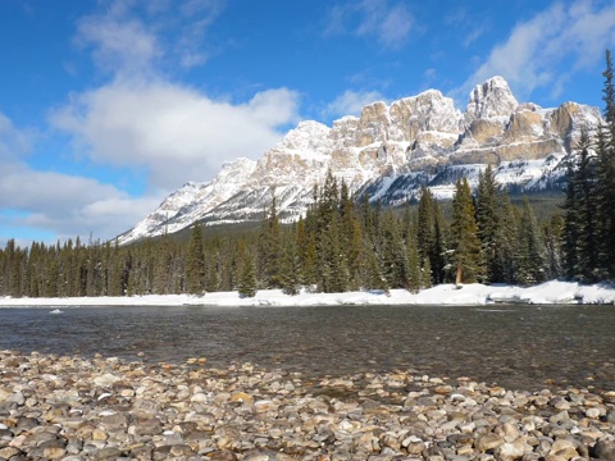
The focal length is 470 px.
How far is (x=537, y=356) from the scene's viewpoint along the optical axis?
16.4m

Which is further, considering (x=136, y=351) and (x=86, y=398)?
(x=136, y=351)

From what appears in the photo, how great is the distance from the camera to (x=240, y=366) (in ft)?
52.3

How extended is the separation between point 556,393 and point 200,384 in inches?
355

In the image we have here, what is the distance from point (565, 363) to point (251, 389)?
402 inches

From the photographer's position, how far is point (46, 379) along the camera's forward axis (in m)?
13.0

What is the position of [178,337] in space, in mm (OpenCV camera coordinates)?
(-7235, 6027, 26634)

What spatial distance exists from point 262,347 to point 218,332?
9.08 metres

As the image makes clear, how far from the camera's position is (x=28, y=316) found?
53.7 meters

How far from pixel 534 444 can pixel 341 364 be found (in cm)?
907

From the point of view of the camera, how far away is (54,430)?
26.7ft

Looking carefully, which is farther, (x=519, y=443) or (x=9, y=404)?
(x=9, y=404)

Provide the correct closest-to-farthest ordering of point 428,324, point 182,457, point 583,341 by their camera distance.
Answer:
1. point 182,457
2. point 583,341
3. point 428,324

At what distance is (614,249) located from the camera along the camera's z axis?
164ft

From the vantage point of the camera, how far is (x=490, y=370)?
14.2m

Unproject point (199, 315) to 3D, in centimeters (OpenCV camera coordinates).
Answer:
(-1127, 890, 4932)

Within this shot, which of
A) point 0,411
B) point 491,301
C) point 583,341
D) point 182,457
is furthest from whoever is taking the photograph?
point 491,301

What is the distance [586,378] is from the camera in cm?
1271

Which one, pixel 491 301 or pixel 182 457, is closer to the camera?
pixel 182 457

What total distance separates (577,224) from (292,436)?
5973cm

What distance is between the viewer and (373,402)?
10.4m

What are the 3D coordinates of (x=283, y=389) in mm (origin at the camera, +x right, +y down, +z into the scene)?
(-603, 4094, 12078)

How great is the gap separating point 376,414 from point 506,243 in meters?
70.7
